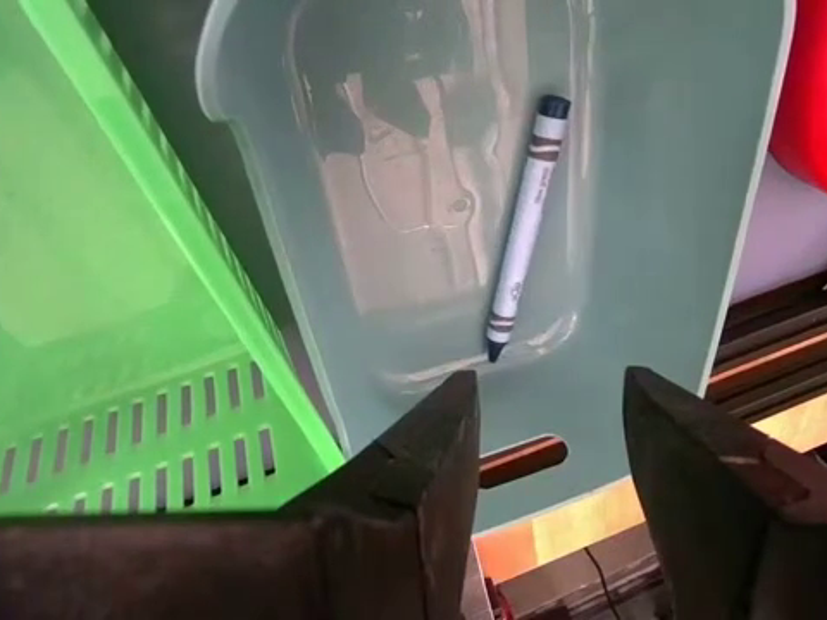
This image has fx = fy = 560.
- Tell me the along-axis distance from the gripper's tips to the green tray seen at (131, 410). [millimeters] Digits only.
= 45
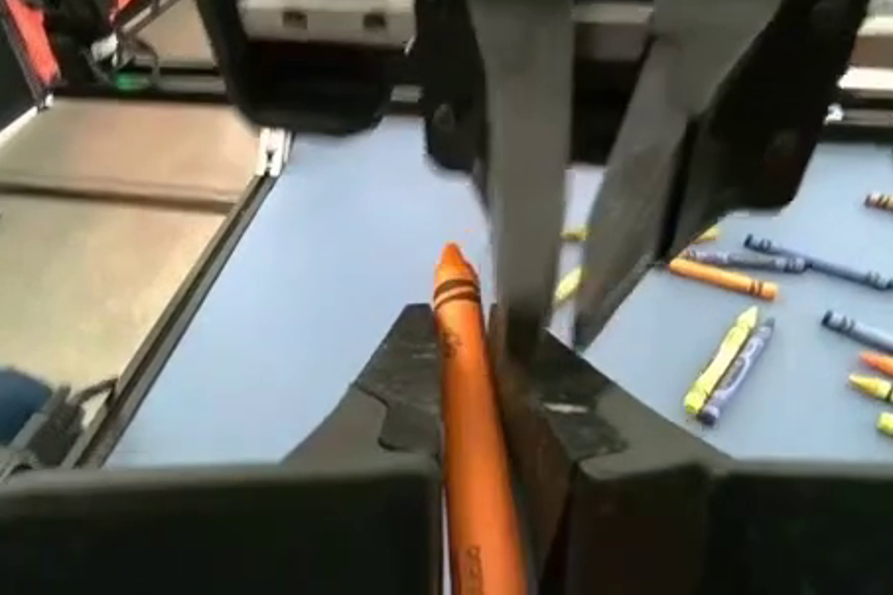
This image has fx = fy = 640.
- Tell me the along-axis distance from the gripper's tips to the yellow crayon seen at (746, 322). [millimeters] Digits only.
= 225
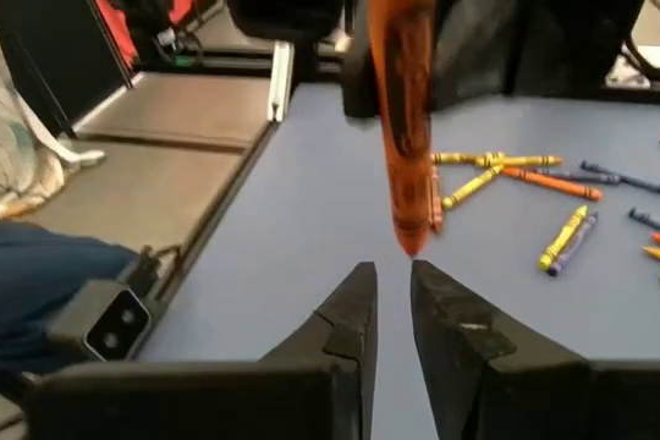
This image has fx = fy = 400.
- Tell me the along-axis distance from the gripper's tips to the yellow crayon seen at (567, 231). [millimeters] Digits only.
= 215
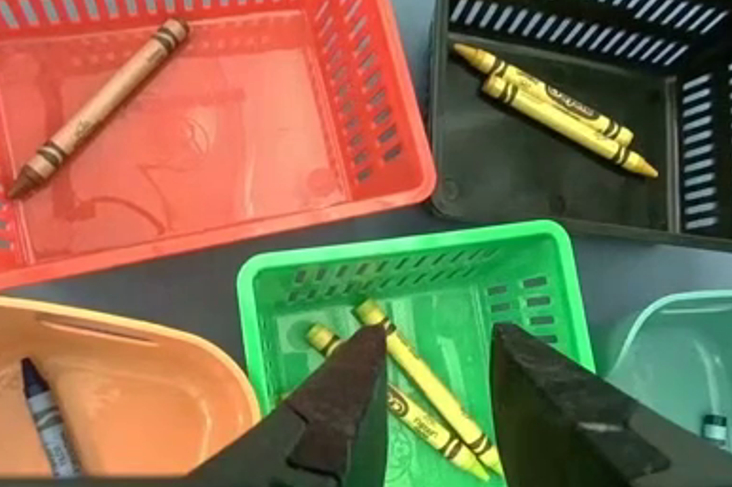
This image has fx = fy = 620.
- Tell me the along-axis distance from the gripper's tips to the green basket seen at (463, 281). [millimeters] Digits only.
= 138
